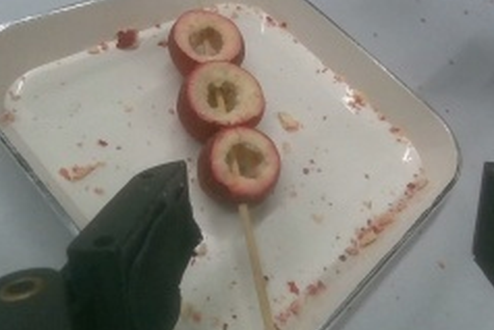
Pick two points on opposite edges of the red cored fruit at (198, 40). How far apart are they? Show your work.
Physical size ≈ 2.9 cm
Opposite edges: (168, 47), (239, 31)
Apparent size = √((239 - 168)² + (47 - 31)²) = 73 px
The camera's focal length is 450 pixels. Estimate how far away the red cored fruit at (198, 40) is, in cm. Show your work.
Distance = focal length × physical size / apparent size = 450 × 2.9 / 73 = 17.9 cm
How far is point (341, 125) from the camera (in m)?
0.203
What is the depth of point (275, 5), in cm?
22.9
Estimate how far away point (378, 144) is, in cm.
20.4
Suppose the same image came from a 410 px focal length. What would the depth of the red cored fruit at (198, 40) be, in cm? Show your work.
Distance = focal length × physical size / apparent size = 410 × 2.9 / 73 = 16.3 cm
